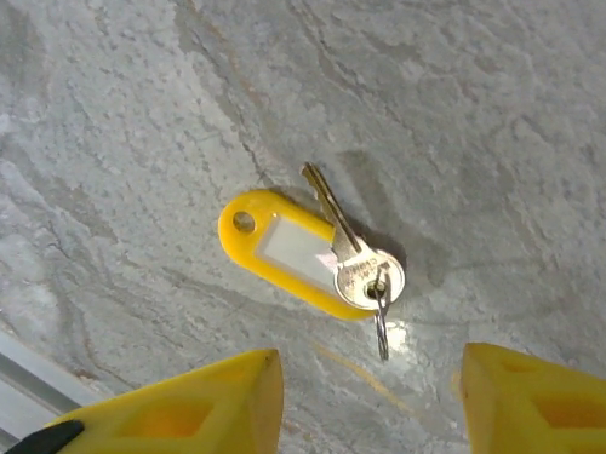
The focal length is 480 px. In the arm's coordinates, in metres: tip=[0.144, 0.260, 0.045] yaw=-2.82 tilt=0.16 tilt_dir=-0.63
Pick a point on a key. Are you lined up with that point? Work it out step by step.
Key: pixel (356, 251)
Going straight down, the gripper lands at: (382, 292)
Gap right in the image: about -0.006 m
Gap up in the image: about 0.011 m
Image right, in the arm's axes = (cos(yaw), sin(yaw)) = (cos(-2.82), sin(-2.82)) = (-0.949, -0.316)
Image up, in the arm's axes = (-sin(yaw), cos(yaw)) = (0.316, -0.949)
Move = gap right * image right + gap up * image up = -0.006 * (-0.949, -0.316) + 0.011 * (0.316, -0.949) = (0.009, -0.009) m
Target = tip + move = (0.144, 0.260) + (0.009, -0.009) = (0.153, 0.251) m
Length of the move = sqrt(0.009^2 + (-0.009)^2) = 0.013 m
Lined up (within 0.02 m)? 0.013 < 0.02, so yes
